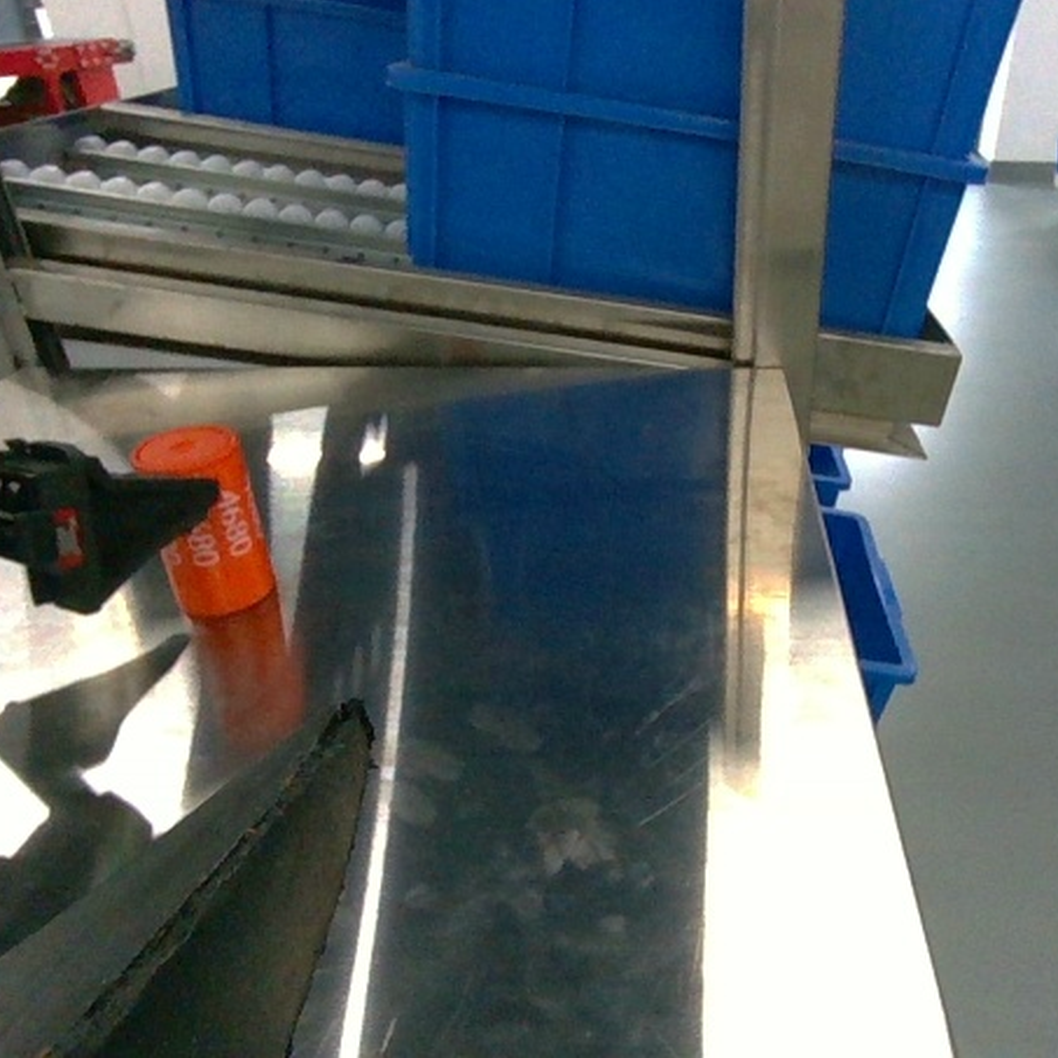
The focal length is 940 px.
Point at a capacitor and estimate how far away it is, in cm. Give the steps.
Location: (223, 550)
Edges: (179, 428), (237, 613)
Size in pixels = sqrt((237 - 179)^2 + (613 - 428)^2) = 194 px
Real size: about 9.4 cm
Depth = focal length * real size / size in pixels = 940 * 9.4 / 194 = 45.5 cm
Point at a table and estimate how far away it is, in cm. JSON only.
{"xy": [596, 711], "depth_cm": 40.8}
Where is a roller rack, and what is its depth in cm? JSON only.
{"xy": [246, 183], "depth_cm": 104.2}
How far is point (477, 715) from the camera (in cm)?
40.5
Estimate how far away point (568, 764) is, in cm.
37.9
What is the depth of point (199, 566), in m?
0.445
